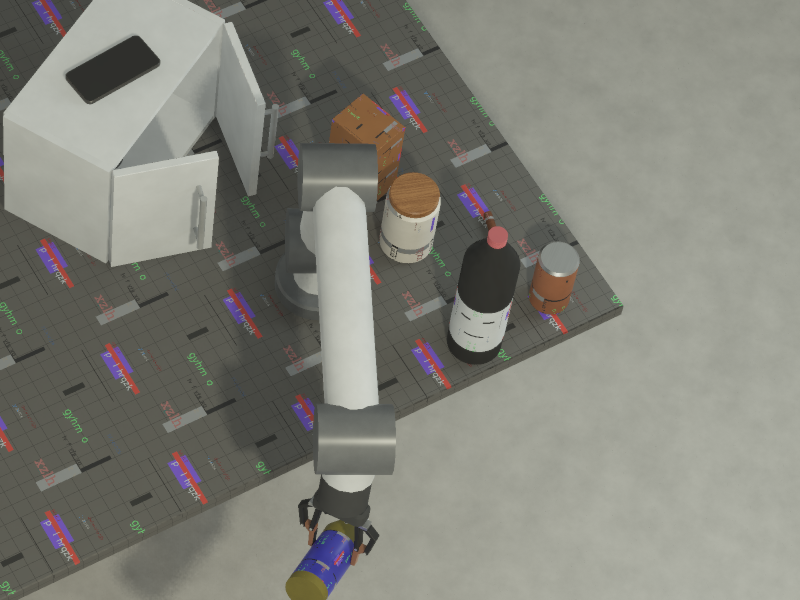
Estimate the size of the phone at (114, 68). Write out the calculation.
Physical size: about 14.1 cm
Opposite edges: (75, 90), (150, 48)
Apparent size = sqrt((150 - 75)^2 + (90 - 48)^2) = 86 px
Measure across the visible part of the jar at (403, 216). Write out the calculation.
Physical size: about 8.5 cm
Opposite edges: (383, 213), (436, 222)
Apparent size = sqrt((436 - 383)^2 + (222 - 213)^2) = 54 px
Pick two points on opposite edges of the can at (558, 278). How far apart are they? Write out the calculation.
Physical size: about 6.3 cm
Opposite edges: (534, 273), (573, 282)
Apparent size = sqrt((573 - 534)^2 + (282 - 273)^2) = 40 px
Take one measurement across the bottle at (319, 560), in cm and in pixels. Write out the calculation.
Physical size: about 6.2 cm
Opposite edges: (307, 552), (341, 576)
Apparent size = sqrt((341 - 307)^2 + (576 - 552)^2) = 42 px
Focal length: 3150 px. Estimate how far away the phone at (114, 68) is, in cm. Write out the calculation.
Distance = focal length * physical size / apparent size = 3150 * 14.1 / 86 = 516.5 cm
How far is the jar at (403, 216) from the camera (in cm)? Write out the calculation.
Distance = focal length * physical size / apparent size = 3150 * 8.5 / 54 = 495.8 cm
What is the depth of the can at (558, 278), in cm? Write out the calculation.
Distance = focal length * physical size / apparent size = 3150 * 6.3 / 40 = 496.1 cm
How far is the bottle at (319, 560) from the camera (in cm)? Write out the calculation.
Distance = focal length * physical size / apparent size = 3150 * 6.2 / 42 = 465.0 cm
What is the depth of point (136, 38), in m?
4.93
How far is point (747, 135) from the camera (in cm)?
616.3
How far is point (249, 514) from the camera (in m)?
5.62
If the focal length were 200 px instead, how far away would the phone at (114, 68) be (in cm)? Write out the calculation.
Distance = focal length * physical size / apparent size = 200 * 14.1 / 86 = 32.8 cm
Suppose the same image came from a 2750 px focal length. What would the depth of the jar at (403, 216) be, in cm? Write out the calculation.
Distance = focal length * physical size / apparent size = 2750 * 8.5 / 54 = 432.9 cm
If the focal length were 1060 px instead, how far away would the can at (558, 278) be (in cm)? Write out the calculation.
Distance = focal length * physical size / apparent size = 1060 * 6.3 / 40 = 166.9 cm
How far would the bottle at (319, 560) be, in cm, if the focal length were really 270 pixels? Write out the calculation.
Distance = focal length * physical size / apparent size = 270 * 6.2 / 42 = 39.9 cm
